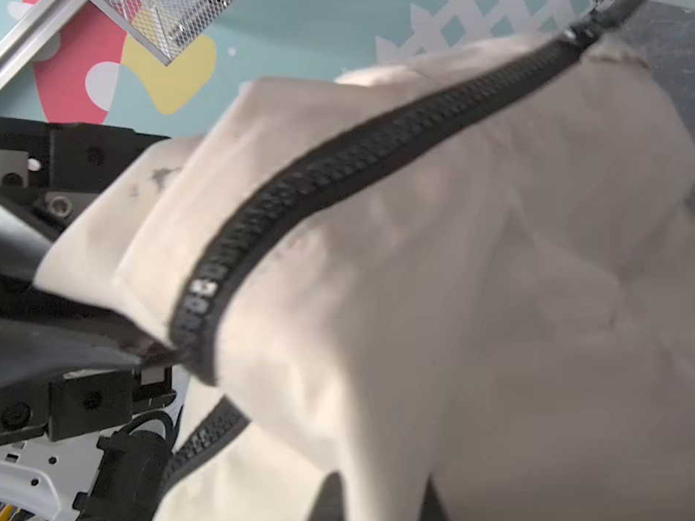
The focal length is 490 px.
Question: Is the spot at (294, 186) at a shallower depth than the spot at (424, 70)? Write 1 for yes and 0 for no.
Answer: 1

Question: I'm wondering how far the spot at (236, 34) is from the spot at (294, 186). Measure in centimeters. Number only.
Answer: 57.6

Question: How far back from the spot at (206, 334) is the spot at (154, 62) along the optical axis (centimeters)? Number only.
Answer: 50.6

